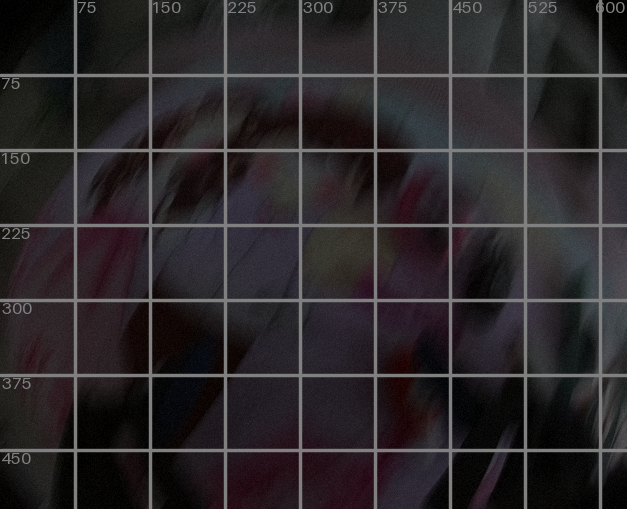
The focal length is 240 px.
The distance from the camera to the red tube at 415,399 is 11 centimeters.
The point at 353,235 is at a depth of 16 centimeters.
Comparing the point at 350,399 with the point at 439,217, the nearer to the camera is the point at 350,399.
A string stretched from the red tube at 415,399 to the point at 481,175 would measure 22 centimeters.
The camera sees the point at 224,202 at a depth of 16 centimeters.
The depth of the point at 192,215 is 16 centimeters.
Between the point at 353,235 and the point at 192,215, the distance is 12 centimeters.
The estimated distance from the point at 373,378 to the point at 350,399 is 2 centimeters.
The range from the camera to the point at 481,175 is 19 centimeters.
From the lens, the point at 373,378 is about 13 centimeters away.
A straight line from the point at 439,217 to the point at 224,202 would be 15 centimeters long.
